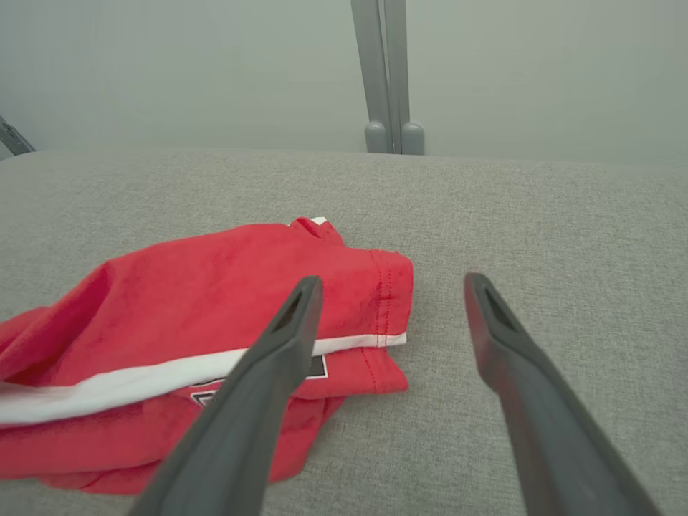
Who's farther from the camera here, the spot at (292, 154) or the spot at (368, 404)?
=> spot at (292, 154)
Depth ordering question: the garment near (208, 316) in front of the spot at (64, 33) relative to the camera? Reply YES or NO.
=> YES
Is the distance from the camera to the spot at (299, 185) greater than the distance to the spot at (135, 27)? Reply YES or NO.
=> NO
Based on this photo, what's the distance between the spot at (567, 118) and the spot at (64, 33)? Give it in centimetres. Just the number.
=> 91.3
